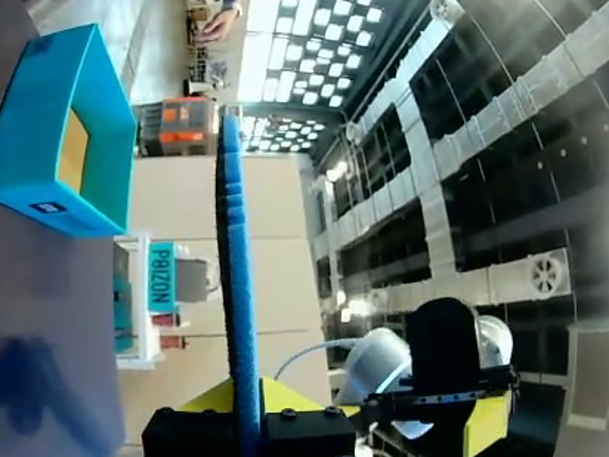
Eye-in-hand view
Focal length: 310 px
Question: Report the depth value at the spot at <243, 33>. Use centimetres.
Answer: Close to 714 centimetres.

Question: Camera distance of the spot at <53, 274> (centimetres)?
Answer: Roughly 48 centimetres.

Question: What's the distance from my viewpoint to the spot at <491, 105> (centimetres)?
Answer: Roughly 515 centimetres.

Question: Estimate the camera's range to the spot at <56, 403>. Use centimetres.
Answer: Around 39 centimetres.

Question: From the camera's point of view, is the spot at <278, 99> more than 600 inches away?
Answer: No.

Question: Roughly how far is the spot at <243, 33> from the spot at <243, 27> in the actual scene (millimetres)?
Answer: About 214 millimetres.

